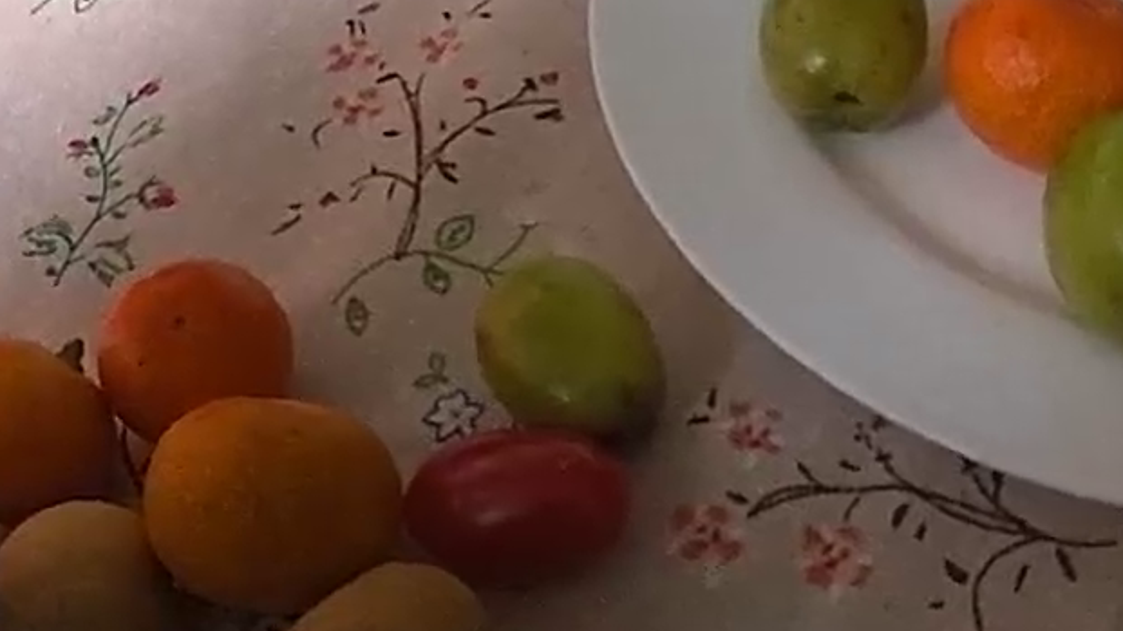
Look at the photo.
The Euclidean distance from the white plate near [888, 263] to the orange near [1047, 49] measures 4 centimetres.
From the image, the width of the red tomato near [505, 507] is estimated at 3 centimetres.
